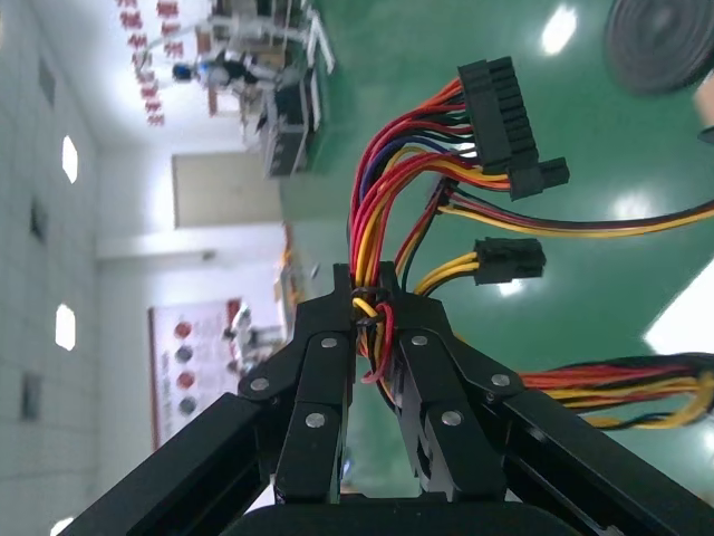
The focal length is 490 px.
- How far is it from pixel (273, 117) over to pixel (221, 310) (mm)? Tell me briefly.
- The direct distance between pixel (273, 117) and pixel (221, 310) works out to 3569 mm.
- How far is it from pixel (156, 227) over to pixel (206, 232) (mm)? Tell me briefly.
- The direct distance between pixel (156, 227) and pixel (206, 232) works out to 805 mm.
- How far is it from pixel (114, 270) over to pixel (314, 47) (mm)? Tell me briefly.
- The direct distance between pixel (114, 270) and pixel (314, 47) works out to 4688 mm.
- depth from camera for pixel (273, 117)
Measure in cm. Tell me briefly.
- In this image, the depth of pixel (273, 117) is roughly 613.3 cm.
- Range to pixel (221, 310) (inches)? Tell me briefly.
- The camera sees pixel (221, 310) at a depth of 322.0 in.
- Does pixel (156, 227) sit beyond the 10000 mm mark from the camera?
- No.
